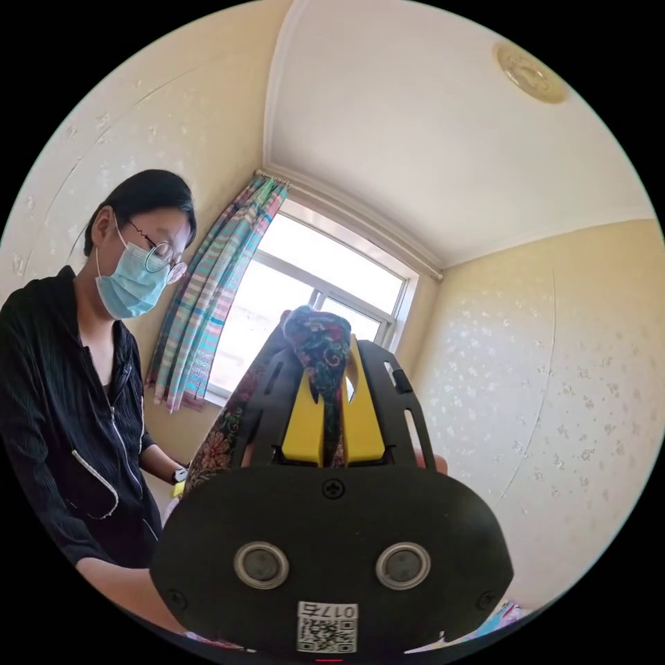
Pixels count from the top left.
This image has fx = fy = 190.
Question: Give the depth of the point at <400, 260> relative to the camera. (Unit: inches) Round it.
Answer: about 68 inches

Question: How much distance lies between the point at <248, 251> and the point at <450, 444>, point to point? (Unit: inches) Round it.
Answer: about 78 inches

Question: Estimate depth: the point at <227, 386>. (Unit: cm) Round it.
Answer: about 147 centimeters

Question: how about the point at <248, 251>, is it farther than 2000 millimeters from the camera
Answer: no

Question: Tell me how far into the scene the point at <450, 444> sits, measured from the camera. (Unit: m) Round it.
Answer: about 1.10 meters

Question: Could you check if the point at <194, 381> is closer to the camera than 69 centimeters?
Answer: no

